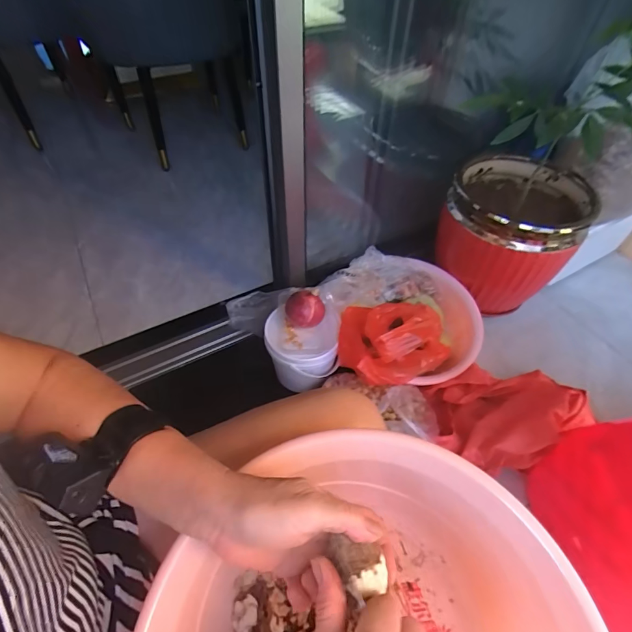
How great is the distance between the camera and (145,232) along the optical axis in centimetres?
146.9

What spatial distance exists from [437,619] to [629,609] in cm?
32.3

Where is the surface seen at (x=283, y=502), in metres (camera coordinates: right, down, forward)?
(-0.022, 0.128, 0.257)

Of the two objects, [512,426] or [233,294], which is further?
[233,294]

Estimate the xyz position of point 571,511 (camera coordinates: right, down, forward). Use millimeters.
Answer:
(399, 306, 589)

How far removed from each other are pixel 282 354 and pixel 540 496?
530 mm

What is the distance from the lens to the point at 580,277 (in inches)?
45.47

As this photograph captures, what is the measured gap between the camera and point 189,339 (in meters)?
0.97

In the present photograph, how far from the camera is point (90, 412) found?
30.9 cm

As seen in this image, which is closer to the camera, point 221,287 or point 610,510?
point 610,510

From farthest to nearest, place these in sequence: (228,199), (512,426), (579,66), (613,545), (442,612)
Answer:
(228,199) > (579,66) > (512,426) > (613,545) > (442,612)

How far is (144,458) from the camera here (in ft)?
0.94

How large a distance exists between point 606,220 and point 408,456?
104.2cm

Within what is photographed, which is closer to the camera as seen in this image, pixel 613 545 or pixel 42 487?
pixel 42 487

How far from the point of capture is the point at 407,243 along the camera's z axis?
1264 mm

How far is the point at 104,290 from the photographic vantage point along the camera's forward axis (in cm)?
110.2

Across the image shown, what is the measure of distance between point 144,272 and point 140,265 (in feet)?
0.17

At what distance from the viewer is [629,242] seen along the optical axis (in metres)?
1.18

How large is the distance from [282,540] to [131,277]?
1.07 metres

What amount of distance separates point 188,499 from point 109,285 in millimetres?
1019

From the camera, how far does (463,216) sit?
2.944 feet

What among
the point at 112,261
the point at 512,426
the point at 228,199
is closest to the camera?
the point at 512,426

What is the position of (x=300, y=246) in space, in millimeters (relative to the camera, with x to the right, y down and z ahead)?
(-43, -186, 1010)
